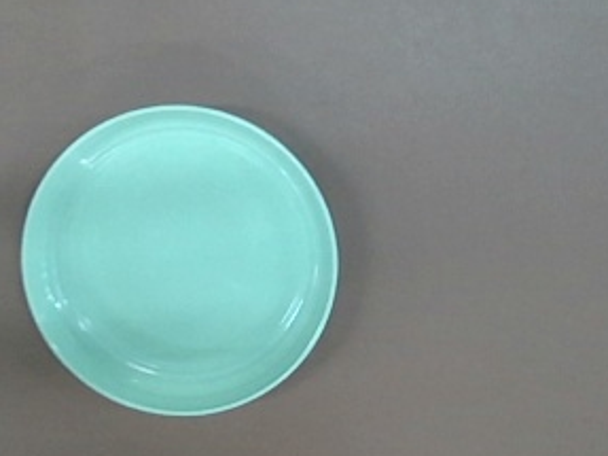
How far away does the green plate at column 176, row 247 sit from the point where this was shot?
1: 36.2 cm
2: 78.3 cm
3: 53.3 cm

3

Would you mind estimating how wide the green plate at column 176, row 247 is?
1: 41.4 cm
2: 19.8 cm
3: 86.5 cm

2

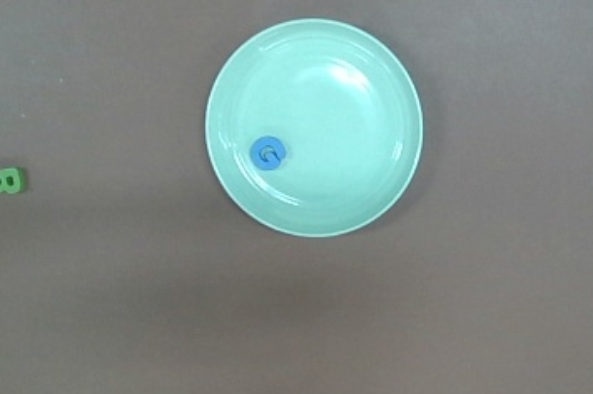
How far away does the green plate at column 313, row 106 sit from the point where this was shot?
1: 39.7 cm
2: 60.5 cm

2

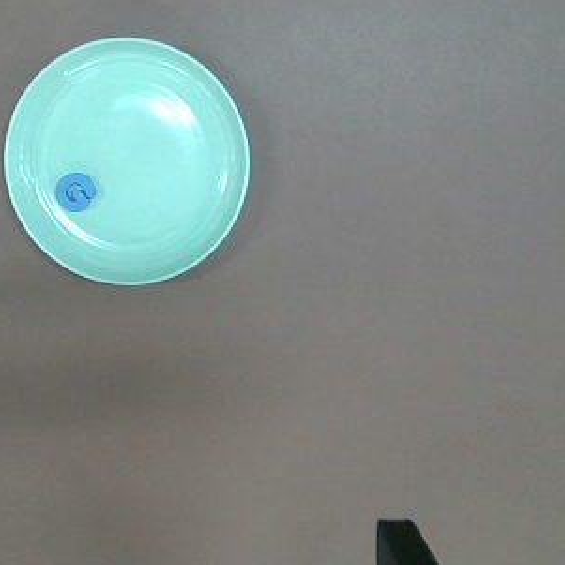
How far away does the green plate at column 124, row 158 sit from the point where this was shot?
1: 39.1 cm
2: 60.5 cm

2

